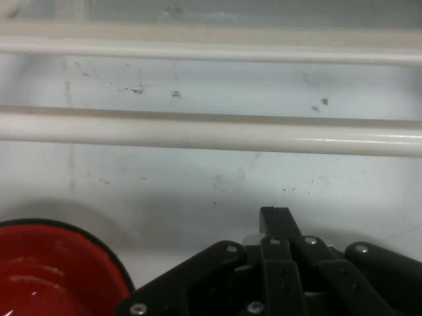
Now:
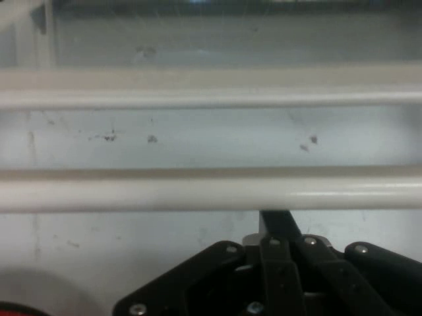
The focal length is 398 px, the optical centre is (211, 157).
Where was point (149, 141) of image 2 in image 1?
[173, 95]
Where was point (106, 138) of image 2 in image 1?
[134, 91]
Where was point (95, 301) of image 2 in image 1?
[122, 229]
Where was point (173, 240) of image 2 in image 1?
[190, 182]
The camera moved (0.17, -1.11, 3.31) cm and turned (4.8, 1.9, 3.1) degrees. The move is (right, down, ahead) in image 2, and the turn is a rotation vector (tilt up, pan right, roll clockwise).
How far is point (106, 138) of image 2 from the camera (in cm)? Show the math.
Same point in image 1: (134, 91)
Lens distortion: small
With the camera's turn undone = (134, 91) rotated by (-4.8, -1.9, -3.1) degrees = (118, 129)
Disparity in x = 118 − 106 = 12 px
Pixels from centre = 118 − 211 = -93 px
Depth = (focal length × move right − pixels from centre × move ahead) / disparity = (398 × 0.17 − (-93) × 3.31) / 12 = (67.66 − (-307.83)) / 12 = 375.49 / 12 = 31.3 cm
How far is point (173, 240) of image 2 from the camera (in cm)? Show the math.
Same point in image 1: (190, 182)
Lens distortion: small
With the camera's turn undone = (190, 182) rotated by (-4.8, -1.9, -3.1) degrees = (179, 217)
Disparity in y = 217 − 240 = -23 px
Pixels from centre = 217 − 157 = 60 px
Depth = (focal length × move down − pixels from centre × move ahead) / disparity = (398 × (-1.11) − 60 × 3.31) / (-23) = (-441.78 − 198.6) / (-23) = -640.38 / (-23) = 27.8 cm
